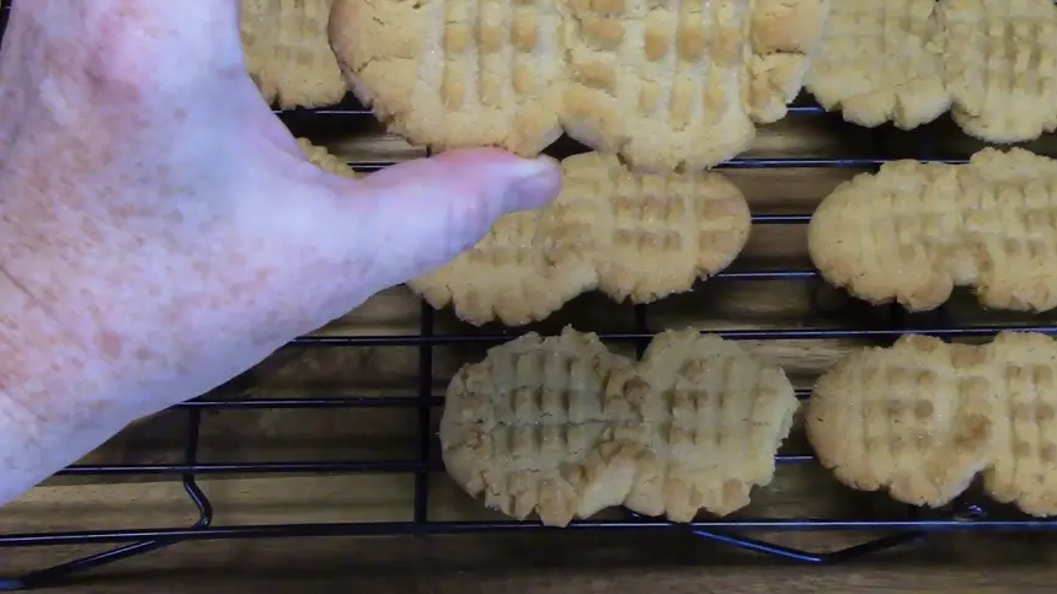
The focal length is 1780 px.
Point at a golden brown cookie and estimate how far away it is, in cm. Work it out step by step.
Position in the image: (614, 426)
Edge pixels: (441, 432), (790, 422)
Span in the image = √((790 − 441)² + (432 − 422)²) = 349 px
Actual span ≈ 9.7 cm
Distance from the camera = focal length × actual span / span in the image = 1780 × 9.7 / 349 = 49.5 cm
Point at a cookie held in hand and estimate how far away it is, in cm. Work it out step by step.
Position in the image: (578, 32)
Edge pixels: (334, 27), (820, 37)
Span in the image = √((820 − 334)² + (37 − 27)²) = 486 px
Actual span ≈ 11.5 cm
Distance from the camera = focal length × actual span / span in the image = 1780 × 11.5 / 486 = 42.1 cm
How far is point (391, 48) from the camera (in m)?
0.413
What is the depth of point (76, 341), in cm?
35.4
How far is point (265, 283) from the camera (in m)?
0.359
